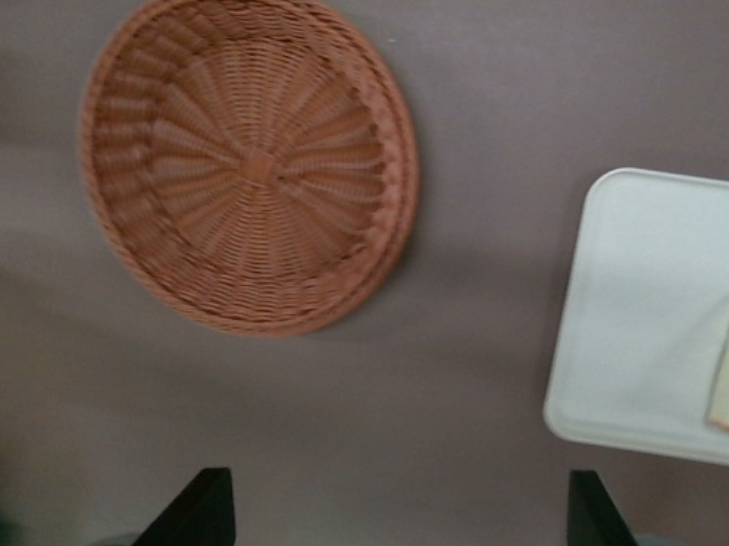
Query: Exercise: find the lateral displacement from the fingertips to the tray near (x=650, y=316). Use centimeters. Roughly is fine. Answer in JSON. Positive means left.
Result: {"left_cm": -20}
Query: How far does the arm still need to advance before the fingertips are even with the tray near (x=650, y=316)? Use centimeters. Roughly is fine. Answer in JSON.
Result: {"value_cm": 37}
